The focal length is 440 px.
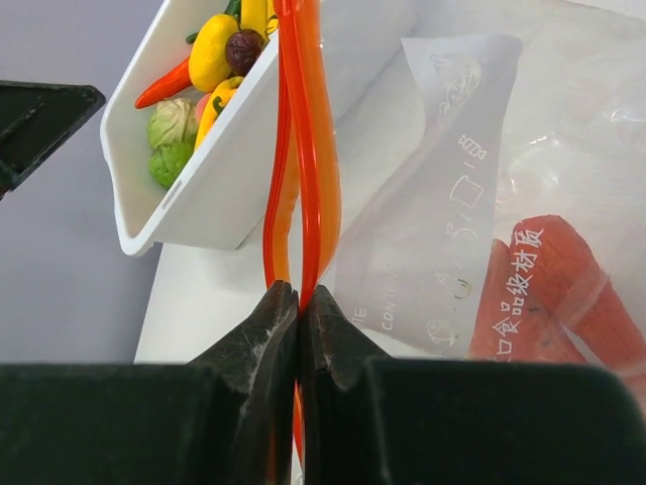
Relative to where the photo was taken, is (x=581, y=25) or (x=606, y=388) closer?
(x=606, y=388)

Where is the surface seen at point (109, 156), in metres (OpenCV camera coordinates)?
(-0.301, -0.122, 0.600)

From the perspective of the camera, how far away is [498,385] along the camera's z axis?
34 millimetres

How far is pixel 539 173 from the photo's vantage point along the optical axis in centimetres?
34.4

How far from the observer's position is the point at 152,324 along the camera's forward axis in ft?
2.288

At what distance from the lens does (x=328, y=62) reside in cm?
42.9

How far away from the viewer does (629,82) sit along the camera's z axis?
322 millimetres

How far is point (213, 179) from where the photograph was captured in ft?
1.498

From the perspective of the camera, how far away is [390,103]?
1.544 ft

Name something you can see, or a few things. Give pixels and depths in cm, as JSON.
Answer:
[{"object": "thin red-orange zipper strip", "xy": [311, 153], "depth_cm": 12.0}]

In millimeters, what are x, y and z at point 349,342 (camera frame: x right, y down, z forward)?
(6, 21, 93)

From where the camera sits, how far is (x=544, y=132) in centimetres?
34.7

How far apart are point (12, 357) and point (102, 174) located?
31.4 cm

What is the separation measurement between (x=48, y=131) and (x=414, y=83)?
34.1 centimetres

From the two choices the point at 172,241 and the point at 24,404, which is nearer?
the point at 24,404

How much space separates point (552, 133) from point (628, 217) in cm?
8.4

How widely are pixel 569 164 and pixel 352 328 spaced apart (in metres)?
0.304

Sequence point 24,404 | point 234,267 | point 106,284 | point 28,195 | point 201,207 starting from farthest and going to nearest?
1. point 106,284
2. point 28,195
3. point 234,267
4. point 201,207
5. point 24,404
